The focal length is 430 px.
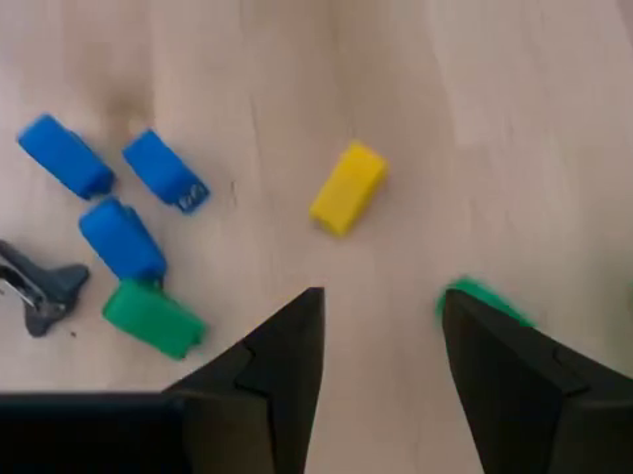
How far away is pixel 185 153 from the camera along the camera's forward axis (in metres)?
0.211

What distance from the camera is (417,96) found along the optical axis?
20.3 cm

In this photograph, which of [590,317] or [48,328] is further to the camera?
[48,328]

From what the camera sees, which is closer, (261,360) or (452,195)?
(261,360)

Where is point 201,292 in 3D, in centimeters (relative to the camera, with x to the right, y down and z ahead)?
(-5.1, 2.5, 19.7)

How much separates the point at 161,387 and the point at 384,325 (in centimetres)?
10.0

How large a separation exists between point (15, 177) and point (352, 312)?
0.580 feet

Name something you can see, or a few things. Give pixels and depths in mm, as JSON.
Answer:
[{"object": "grey claw-like stapler remover", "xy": [8, 275], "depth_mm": 199}]

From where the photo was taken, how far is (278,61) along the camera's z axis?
215 millimetres

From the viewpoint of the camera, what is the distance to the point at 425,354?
180 mm

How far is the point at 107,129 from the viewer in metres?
0.218

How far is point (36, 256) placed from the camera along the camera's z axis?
0.209 m

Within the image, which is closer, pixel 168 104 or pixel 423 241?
pixel 423 241

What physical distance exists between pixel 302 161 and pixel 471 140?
3.16 inches

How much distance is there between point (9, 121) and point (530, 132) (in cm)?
25.6

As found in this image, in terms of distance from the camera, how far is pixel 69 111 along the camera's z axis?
223 millimetres

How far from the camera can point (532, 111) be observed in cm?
19.5

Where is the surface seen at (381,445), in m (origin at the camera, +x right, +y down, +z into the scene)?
(0.027, 0.087, 0.175)
